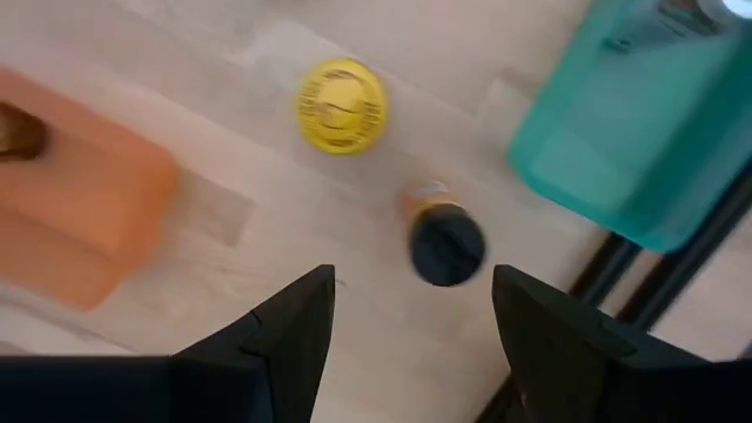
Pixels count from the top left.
**Question:** The distance from the gripper fingertips to the black lid is what?
A. 105 millimeters B. 55 millimeters C. 15 millimeters D. 29 millimeters
**Answer:** A

